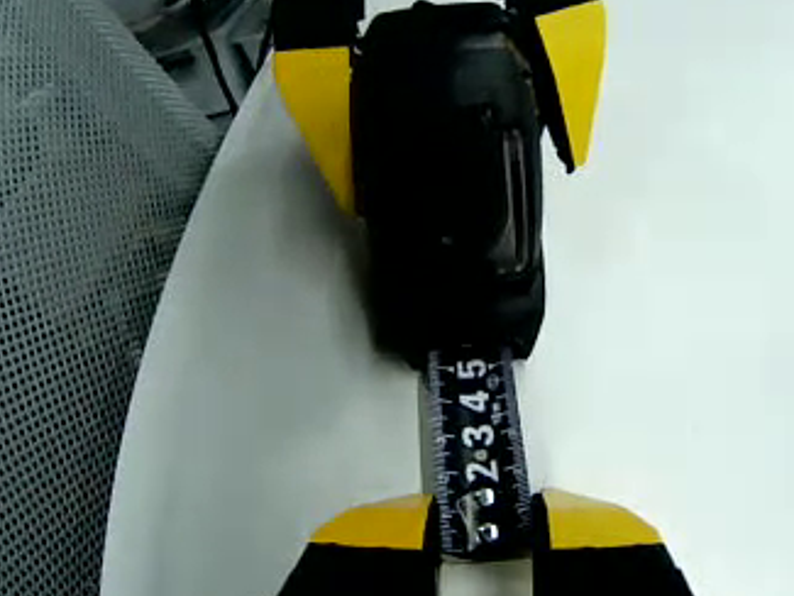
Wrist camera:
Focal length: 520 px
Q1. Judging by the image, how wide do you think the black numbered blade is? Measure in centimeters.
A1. 2.2

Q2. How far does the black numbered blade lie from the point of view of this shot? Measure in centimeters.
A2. 12.8

